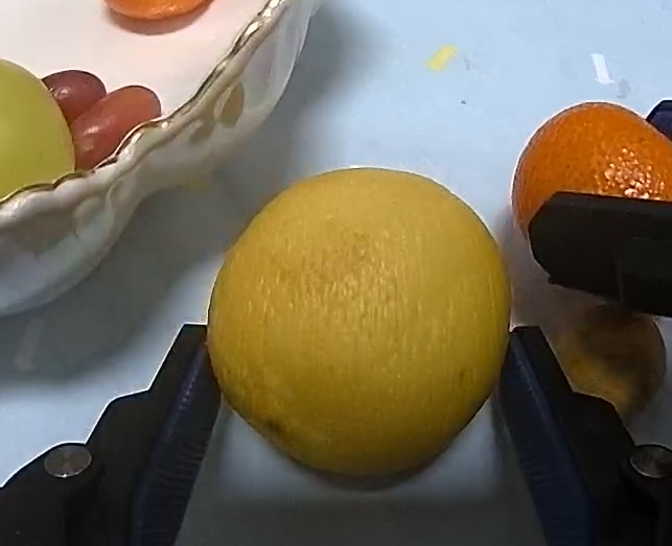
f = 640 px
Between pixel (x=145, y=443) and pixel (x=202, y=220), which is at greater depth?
pixel (x=202, y=220)
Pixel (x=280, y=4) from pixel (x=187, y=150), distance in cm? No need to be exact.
3
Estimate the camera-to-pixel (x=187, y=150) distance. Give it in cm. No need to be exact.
12
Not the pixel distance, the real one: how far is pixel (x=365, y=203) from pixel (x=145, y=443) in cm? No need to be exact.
5
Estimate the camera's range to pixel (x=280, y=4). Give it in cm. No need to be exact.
10
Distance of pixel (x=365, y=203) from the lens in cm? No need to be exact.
10
